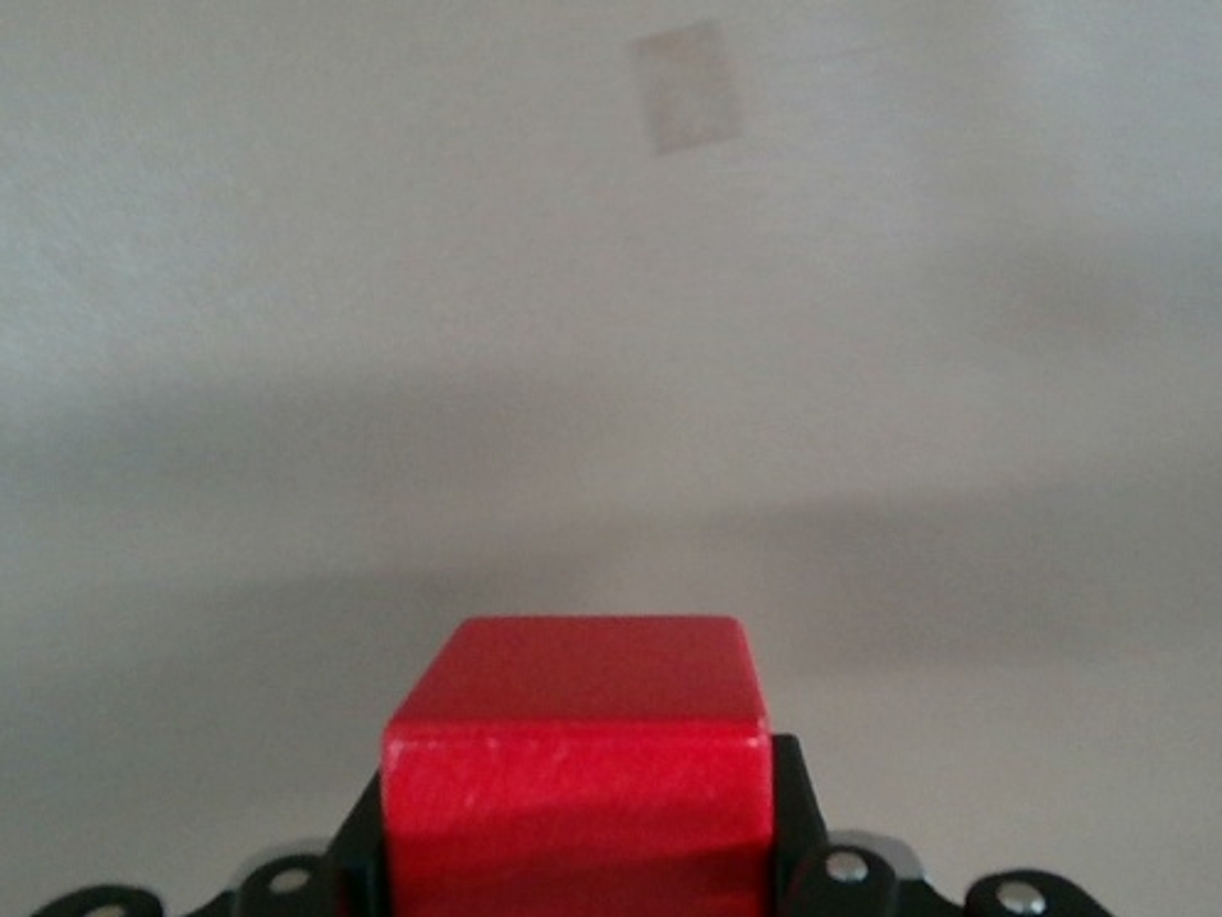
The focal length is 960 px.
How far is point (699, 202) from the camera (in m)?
0.24
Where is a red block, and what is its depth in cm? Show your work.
Pixel: (576, 763)
Endpoints: (384, 810), (770, 810)
Span in pixels = 770 − 384 = 386 px
Physical span ≈ 4.8 cm
Distance = focal length × physical span / span in pixels = 960 × 4.8 / 386 = 11.9 cm
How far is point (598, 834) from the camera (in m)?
0.12
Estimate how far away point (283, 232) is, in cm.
24.2
